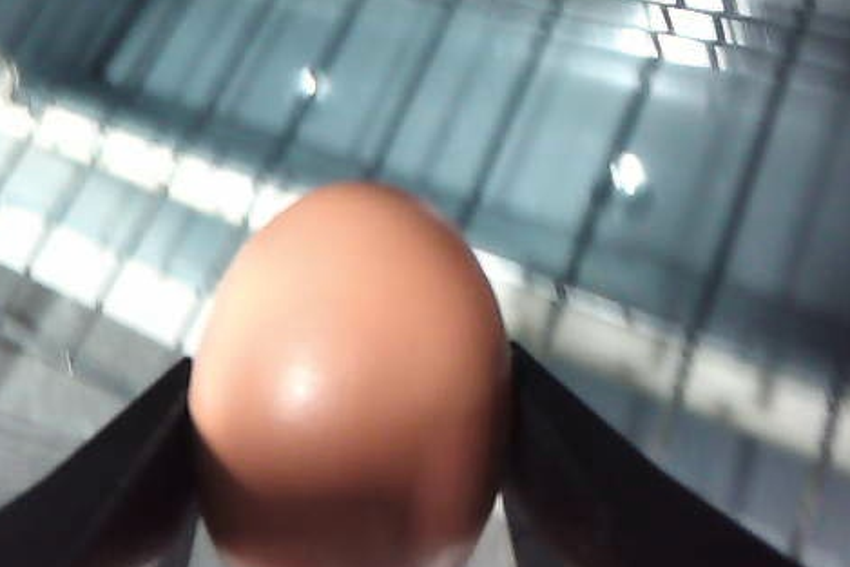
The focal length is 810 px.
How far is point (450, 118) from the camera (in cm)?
23.8
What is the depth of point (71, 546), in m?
0.073
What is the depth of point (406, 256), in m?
0.100
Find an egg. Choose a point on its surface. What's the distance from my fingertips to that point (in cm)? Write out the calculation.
Where the fingertips would meet: at (352, 376), depth ≈ 12.3 cm
Egg: at (350, 399), depth ≈ 9.0 cm
Forward = object depth - fingertip depth = 9.0 - 12.3 = -3.3 cm
Right of the fingertips ≈ 0.0 cm
Down from the fingertips ≈ -0.5 cm
Distance = sqrt(forward^2 + right^2 + down^2) = sqrt((-3.3)^2 + 0.0^2 + (-0.5)^2) = 3.3 cm
